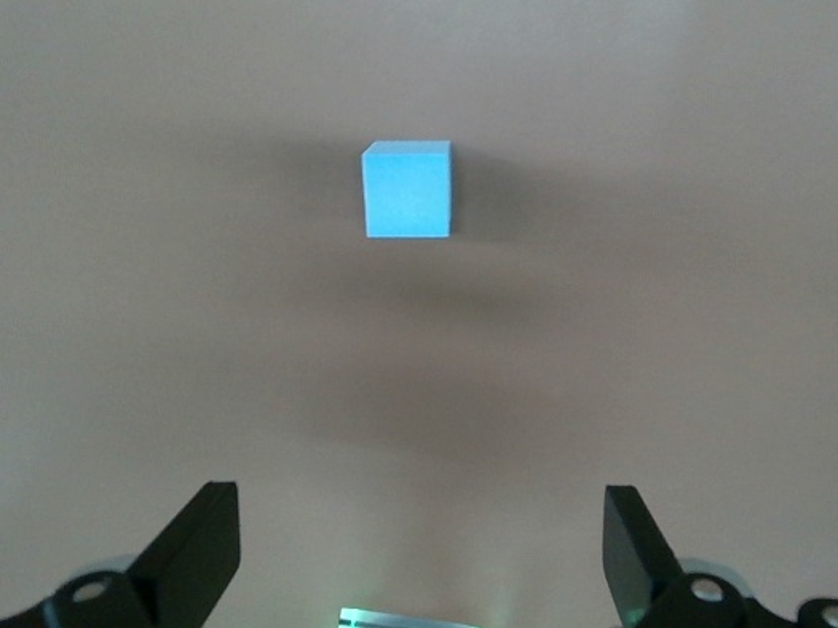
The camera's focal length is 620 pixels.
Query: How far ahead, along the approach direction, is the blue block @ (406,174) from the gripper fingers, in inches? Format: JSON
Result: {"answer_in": 11.0}
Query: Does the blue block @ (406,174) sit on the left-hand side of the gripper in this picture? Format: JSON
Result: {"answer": true}
